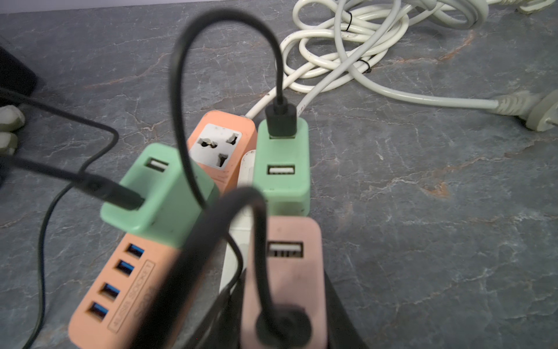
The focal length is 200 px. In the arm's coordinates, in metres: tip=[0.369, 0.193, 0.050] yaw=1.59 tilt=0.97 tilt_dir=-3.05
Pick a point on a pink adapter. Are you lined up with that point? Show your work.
Pink adapter: pixel (304, 287)
Spot straight below the gripper: (287, 282)
Offset right in the picture ≈ 0.011 m
Offset up in the picture ≈ -0.002 m
Picture right, in the arm's axes = (cos(yaw), sin(yaw)) = (cos(1.59), sin(1.59)) = (-0.019, 1.000)
Picture up, in the arm's axes = (-sin(yaw), cos(yaw)) = (-1.000, -0.019)
Move = offset right × picture right + offset up × picture up = 0.011 × (-0.019, 1.000) + (-0.002) × (-1.000, -0.019) = (0.002, 0.011) m
New position = tip + move = (0.369, 0.193) + (0.002, 0.011) = (0.371, 0.204) m
Distance to move = √(0.002² + 0.011²) = 0.011 m
Lined up (within 0.02 m)? 0.011 < 0.02, so yes
